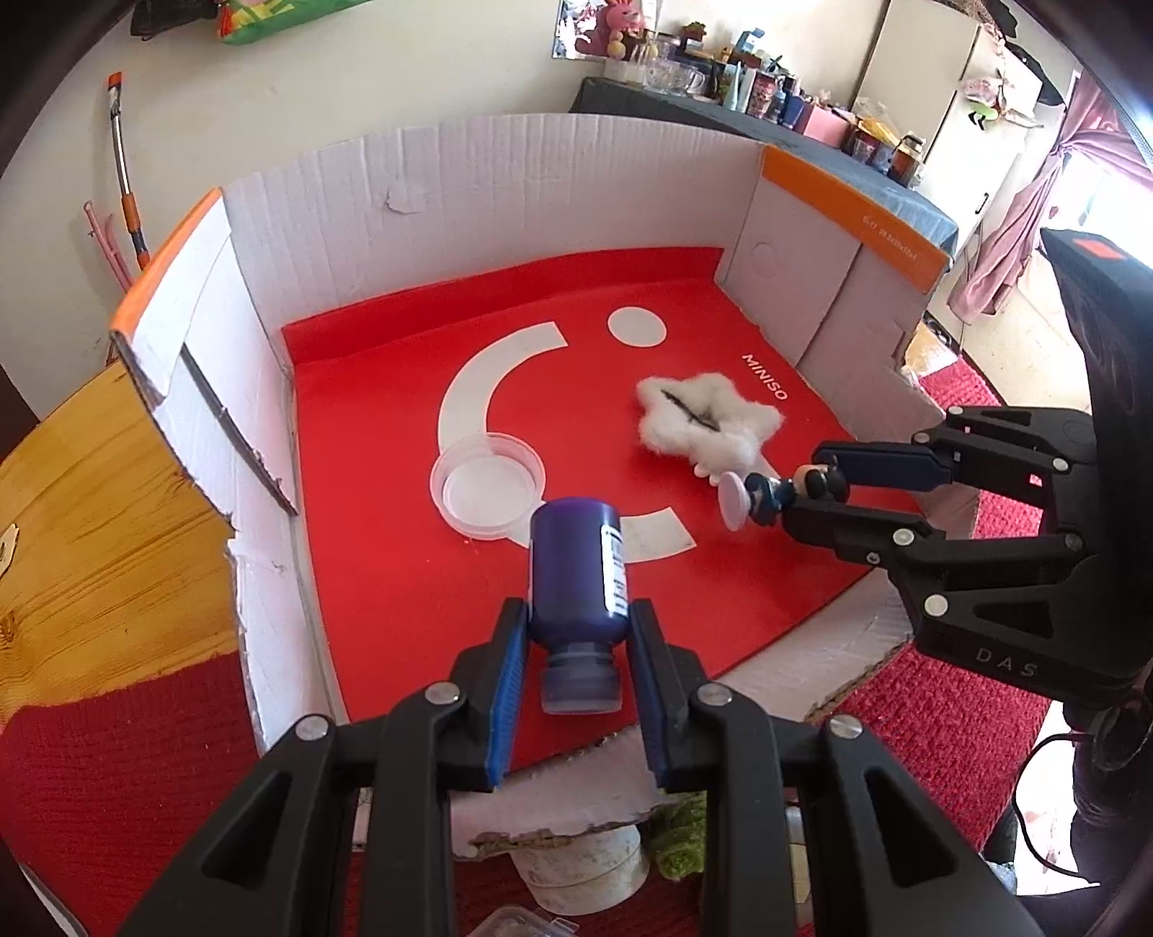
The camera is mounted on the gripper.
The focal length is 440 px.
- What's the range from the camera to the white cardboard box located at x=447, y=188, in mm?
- It's about 152 mm away.
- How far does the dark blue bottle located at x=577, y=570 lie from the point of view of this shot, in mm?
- Depth: 110 mm.
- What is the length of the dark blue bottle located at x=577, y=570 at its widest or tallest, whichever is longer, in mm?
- Looks like 58 mm.
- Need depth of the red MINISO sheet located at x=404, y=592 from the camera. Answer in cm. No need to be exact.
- I'd say 14 cm.
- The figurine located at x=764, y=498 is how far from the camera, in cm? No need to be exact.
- About 14 cm.
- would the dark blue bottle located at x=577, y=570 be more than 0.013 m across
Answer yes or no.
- Yes.
